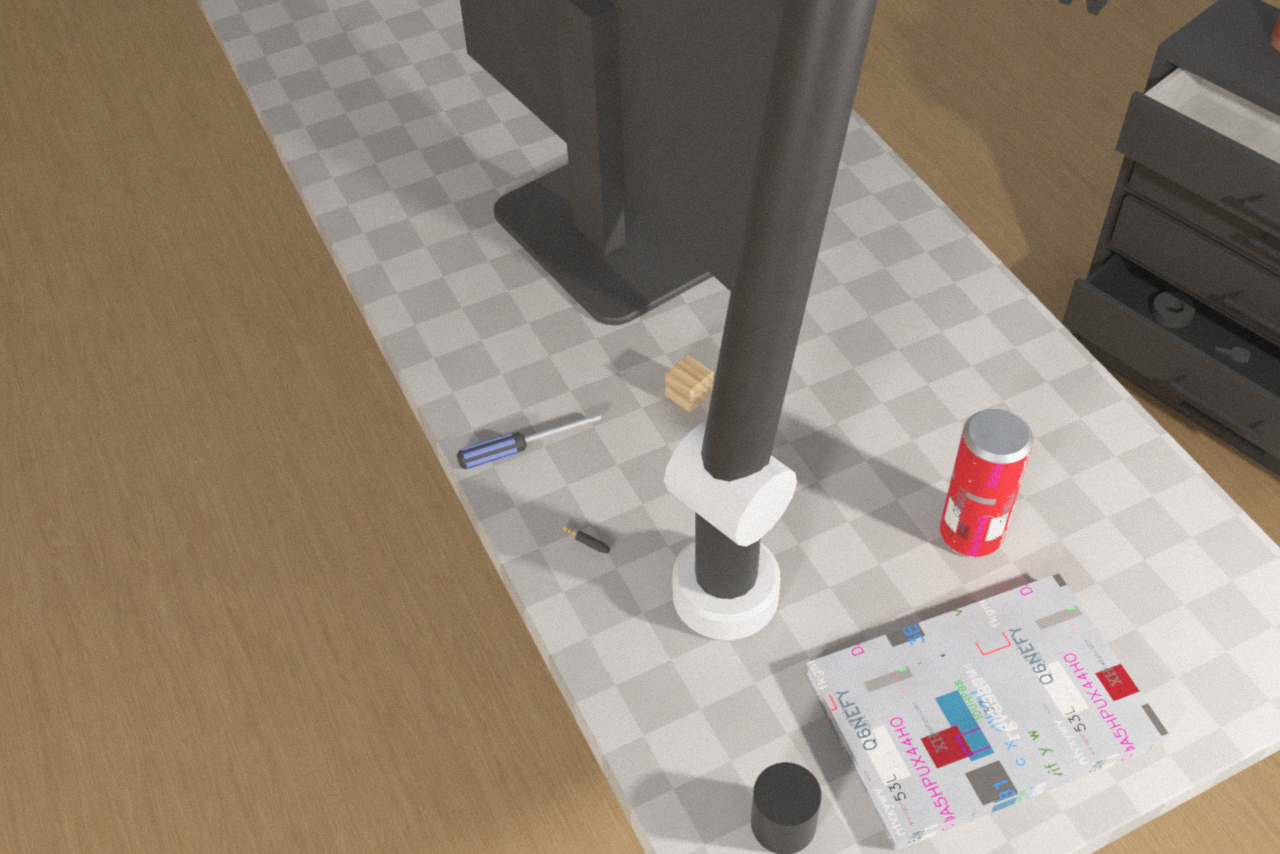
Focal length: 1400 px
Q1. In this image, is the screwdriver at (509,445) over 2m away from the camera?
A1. No.

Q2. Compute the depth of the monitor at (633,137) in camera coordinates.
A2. 1.27m.

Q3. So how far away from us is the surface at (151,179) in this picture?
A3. 2.78m.

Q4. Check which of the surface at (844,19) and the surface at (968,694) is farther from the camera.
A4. The surface at (968,694).

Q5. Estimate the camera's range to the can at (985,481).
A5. 1.07m.

